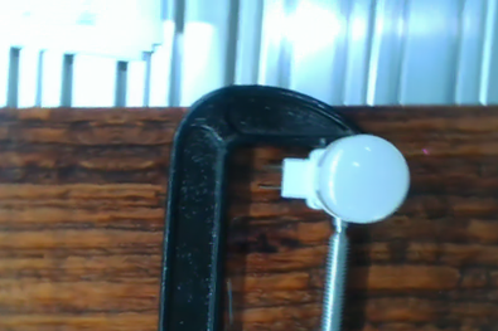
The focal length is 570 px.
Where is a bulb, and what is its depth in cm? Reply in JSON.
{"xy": [351, 178], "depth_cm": 30.4}
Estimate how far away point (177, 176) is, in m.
0.408
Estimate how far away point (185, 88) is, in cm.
41.6
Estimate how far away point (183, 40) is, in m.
0.415
